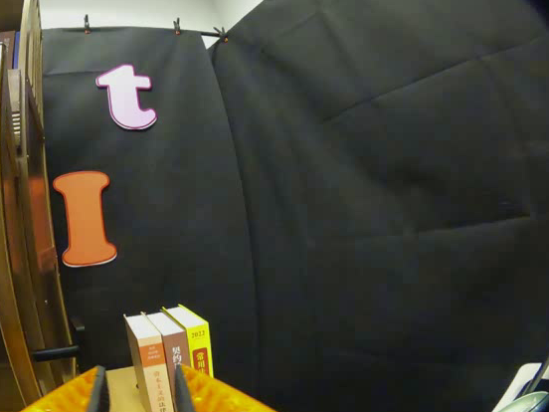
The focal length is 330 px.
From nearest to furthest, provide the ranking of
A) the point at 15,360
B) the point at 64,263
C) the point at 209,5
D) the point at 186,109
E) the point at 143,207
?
the point at 15,360 < the point at 64,263 < the point at 143,207 < the point at 186,109 < the point at 209,5

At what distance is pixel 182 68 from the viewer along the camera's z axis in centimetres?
113.2

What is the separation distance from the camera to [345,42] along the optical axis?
79.3 centimetres

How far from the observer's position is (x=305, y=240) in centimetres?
99.4

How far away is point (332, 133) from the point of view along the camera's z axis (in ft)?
2.931

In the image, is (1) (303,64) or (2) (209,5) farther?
(2) (209,5)

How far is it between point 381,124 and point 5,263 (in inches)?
32.21

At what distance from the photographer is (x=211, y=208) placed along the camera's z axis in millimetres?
1073

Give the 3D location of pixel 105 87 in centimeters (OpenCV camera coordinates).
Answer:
(-54.4, -48.9, 92.4)

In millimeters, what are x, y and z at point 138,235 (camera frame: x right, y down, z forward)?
(-420, 105, 917)

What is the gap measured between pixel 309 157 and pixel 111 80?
73.7 centimetres

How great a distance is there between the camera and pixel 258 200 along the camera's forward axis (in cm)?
112.5

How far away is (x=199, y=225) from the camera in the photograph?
1.039m

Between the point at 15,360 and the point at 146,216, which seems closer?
the point at 15,360

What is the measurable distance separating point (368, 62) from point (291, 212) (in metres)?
0.572

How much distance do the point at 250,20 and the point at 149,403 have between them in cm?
145.3

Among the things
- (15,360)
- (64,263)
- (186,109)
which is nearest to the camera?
(15,360)

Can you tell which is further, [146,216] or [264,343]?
[264,343]

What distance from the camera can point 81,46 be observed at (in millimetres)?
904

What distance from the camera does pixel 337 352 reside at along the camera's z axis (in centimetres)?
86.4

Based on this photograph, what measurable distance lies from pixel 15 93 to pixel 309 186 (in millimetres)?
816

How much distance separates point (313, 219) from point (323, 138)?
267 mm

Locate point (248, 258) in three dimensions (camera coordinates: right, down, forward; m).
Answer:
(-0.090, 0.209, 1.125)
